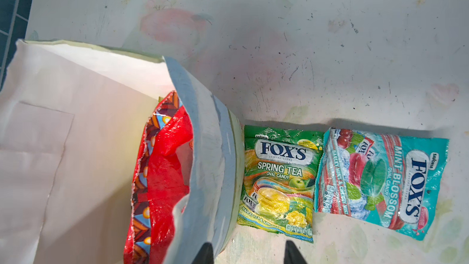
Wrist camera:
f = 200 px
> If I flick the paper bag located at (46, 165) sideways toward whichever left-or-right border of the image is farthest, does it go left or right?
right
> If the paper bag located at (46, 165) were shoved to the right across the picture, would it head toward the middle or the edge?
the middle
